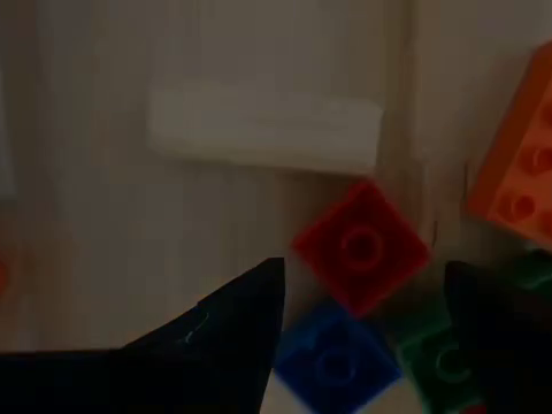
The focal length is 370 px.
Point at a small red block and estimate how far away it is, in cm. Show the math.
Pixel: (365, 252)
Endpoints: (329, 211), (395, 289)
Apparent size = sqrt((395 - 329)^2 + (289 - 211)^2) = 102 px
Real size ≈ 3.2 cm
Depth = focal length * real size / apparent size = 370 * 3.2 / 102 = 11.6 cm
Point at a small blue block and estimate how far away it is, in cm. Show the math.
Pixel: (336, 367)
Endpoints: (295, 391), (373, 331)
Apparent size = sqrt((373 - 295)^2 + (391 - 331)^2) = 98 px
Real size ≈ 3.2 cm
Depth = focal length * real size / apparent size = 370 * 3.2 / 98 = 12.1 cm
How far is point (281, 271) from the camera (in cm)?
10.1
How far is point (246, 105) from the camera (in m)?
0.115
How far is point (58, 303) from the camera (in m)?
0.136
